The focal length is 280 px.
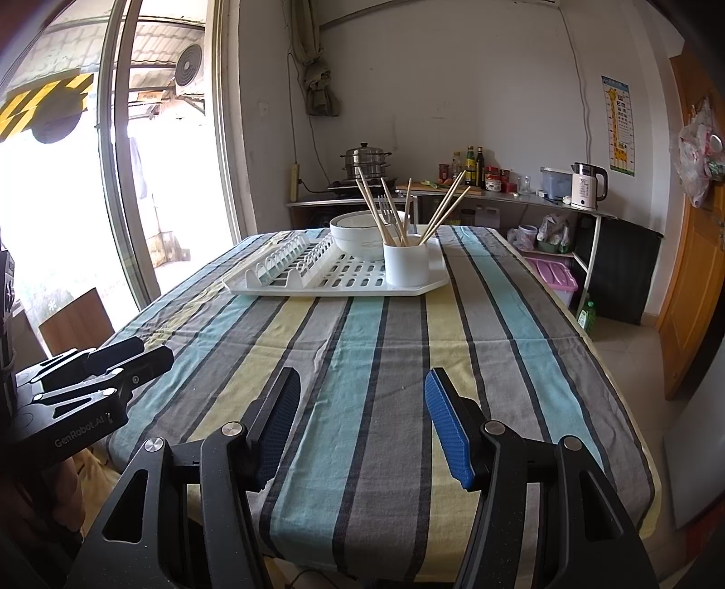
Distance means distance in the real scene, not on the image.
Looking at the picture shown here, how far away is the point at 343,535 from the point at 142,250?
1180 mm

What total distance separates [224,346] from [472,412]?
0.315m

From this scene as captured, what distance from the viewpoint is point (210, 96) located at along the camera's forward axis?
100.1cm

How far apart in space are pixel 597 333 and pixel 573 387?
1614 mm

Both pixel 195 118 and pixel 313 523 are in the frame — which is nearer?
pixel 313 523

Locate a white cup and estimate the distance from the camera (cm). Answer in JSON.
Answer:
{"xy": [406, 264], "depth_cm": 38.4}

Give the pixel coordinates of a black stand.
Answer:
(621, 267)

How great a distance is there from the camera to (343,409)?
230 millimetres

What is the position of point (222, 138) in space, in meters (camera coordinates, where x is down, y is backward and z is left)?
(-0.840, -1.110, 0.702)

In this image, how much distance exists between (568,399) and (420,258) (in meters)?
0.266

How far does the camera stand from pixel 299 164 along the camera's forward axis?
1.535m

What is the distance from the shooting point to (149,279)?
904 mm

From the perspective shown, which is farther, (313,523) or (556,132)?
(556,132)

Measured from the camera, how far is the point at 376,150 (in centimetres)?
141.2

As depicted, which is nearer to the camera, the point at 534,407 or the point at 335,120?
the point at 534,407

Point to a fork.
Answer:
[385,209]

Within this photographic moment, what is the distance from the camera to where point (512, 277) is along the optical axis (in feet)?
1.414

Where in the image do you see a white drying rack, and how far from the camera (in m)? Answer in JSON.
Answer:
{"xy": [290, 287], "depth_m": 0.430}

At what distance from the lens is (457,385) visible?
0.242 m

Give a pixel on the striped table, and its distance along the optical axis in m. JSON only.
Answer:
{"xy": [375, 362], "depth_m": 0.281}

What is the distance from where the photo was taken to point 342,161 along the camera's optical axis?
5.761ft

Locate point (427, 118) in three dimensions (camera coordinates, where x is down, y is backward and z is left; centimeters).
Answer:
(-116.7, -144.3, -42.3)
